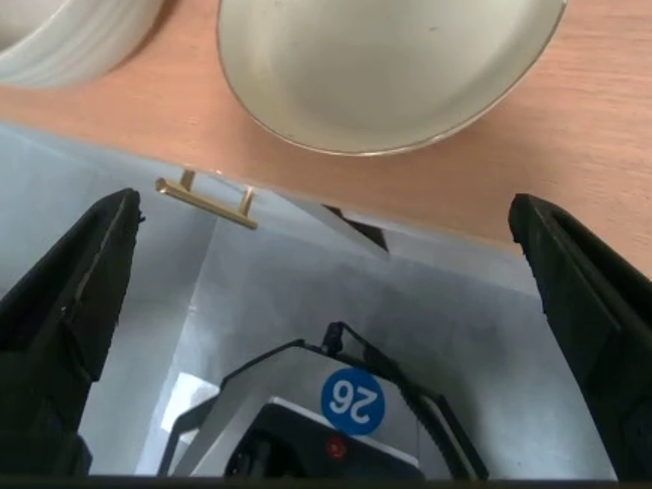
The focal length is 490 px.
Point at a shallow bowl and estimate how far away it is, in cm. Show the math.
Location: (392, 39)
Endpoints: (220, 52), (541, 52)
Apparent span = 541 - 220 = 321 px
Real span ≈ 13.1 cm
Depth = focal length × real span / apparent span = 490 × 13.1 / 321 = 20.0 cm
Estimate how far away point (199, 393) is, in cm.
105.6
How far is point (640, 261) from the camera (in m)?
0.168
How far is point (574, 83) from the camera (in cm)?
18.8
